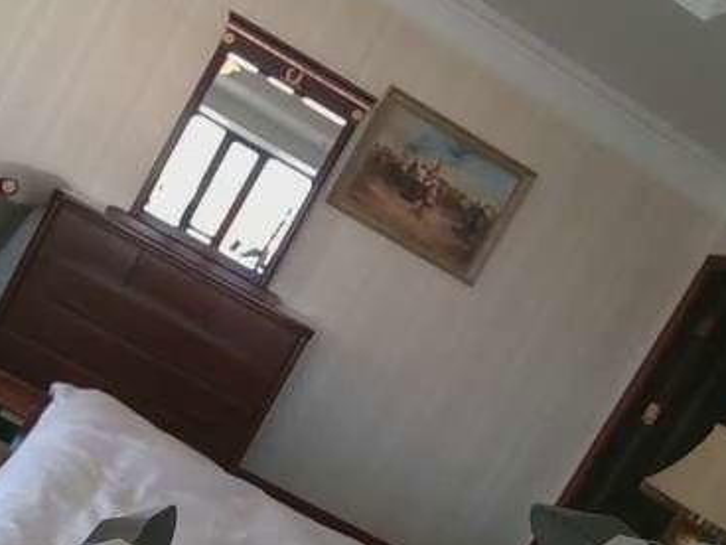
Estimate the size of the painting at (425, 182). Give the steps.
True span ≈ 80.0 cm
Opposite edges: (356, 141), (503, 229)
Span in pixels = sqrt((503 - 356)^2 + (229 - 141)^2) = 171 px
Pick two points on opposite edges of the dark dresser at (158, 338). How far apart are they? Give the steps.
True span ≈ 112.7 cm
Opposite edges: (18, 267), (274, 398)
Span in pixels = sqrt((274 - 18)^2 + (398 - 267)^2) = 288 px
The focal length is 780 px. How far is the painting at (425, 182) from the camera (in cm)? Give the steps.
Distance from the camera = focal length * true span / span in pixels = 780 * 80.0 / 171 = 364.9 cm
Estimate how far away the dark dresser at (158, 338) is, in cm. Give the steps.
Distance from the camera = focal length * true span / span in pixels = 780 * 112.7 / 288 = 305.2 cm
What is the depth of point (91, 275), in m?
3.03
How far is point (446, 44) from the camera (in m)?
3.49
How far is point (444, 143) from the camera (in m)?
3.54
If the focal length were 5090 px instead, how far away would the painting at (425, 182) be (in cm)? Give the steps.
Distance from the camera = focal length * true span / span in pixels = 5090 * 80.0 / 171 = 2381.3 cm
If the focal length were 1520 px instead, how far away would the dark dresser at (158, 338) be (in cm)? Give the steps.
Distance from the camera = focal length * true span / span in pixels = 1520 * 112.7 / 288 = 594.8 cm
